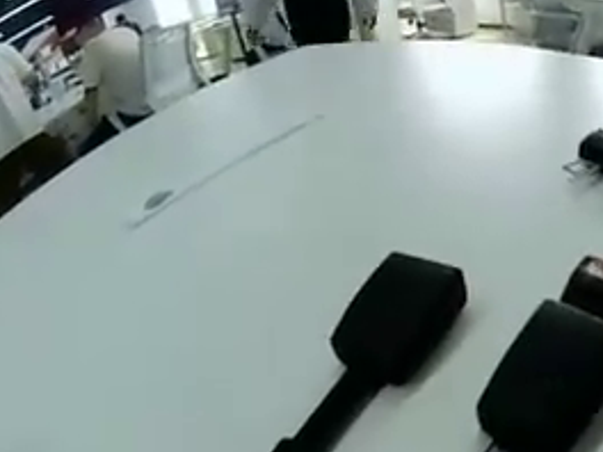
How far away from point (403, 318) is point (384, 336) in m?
0.015

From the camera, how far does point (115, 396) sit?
314 mm

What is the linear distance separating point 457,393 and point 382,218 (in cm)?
18.7

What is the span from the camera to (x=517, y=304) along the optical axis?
27.2 cm

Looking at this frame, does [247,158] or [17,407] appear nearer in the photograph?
[17,407]

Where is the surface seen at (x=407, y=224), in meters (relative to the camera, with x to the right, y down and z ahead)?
(0.082, -0.002, 0.376)

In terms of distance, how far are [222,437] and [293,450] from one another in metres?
0.051

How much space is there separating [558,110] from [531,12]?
2010 mm

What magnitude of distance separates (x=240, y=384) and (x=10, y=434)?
218 mm

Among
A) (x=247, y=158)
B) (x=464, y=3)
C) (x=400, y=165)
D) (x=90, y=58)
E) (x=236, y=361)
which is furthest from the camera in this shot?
(x=464, y=3)

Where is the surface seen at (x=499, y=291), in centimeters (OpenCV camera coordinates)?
(12.4, 3.7, 28.7)

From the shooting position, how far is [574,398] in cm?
17.7

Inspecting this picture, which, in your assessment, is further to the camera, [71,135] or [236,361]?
[71,135]

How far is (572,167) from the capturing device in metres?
0.386

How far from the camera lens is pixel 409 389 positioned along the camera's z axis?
0.800ft

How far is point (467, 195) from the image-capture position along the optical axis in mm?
389

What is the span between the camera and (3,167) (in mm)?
2425

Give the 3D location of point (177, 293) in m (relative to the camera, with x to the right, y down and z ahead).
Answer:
(-0.105, 0.052, 0.396)

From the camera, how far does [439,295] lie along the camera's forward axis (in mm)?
257

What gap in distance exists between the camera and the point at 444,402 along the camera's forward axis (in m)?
0.229

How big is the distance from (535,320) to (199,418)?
20.0cm

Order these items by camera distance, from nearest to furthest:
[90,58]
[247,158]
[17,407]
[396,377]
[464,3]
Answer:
[396,377] → [17,407] → [247,158] → [90,58] → [464,3]

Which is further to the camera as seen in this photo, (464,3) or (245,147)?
(464,3)
